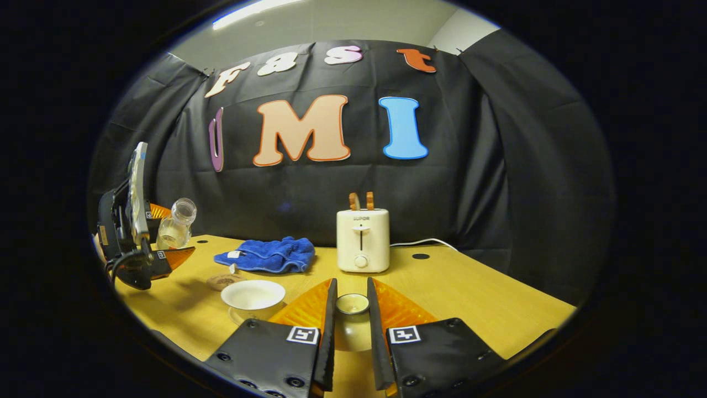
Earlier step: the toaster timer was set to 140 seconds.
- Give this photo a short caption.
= A robot gripper reaches over a table with a toaster, a white bowl and a blue cloth, in front of a black curtain with colorful letters.
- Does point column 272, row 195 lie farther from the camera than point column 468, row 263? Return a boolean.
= true
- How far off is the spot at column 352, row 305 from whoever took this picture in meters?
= 0.107
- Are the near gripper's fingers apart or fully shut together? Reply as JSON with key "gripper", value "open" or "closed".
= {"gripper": "open"}
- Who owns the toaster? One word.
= Unknown
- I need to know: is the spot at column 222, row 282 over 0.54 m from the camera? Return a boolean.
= false
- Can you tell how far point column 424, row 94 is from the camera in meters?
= 0.599
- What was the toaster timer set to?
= The toaster timer was set to 140 seconds.
